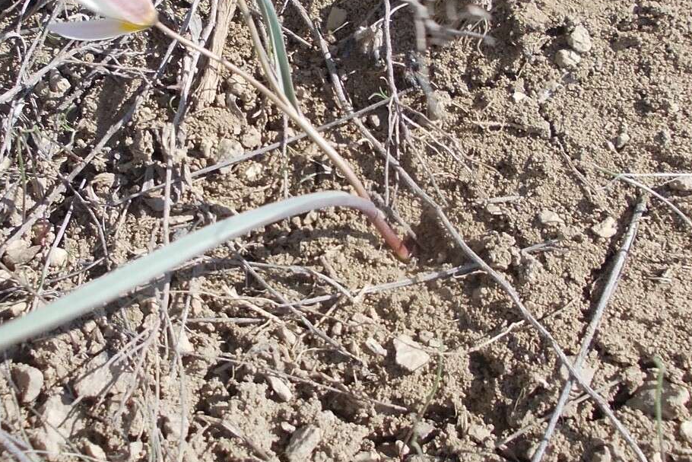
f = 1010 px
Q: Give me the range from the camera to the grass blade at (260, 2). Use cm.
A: 27.6 cm.
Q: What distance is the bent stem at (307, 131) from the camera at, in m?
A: 0.272 m.
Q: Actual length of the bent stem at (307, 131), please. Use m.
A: 0.096 m.
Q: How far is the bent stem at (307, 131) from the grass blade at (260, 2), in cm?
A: 3.8 cm.
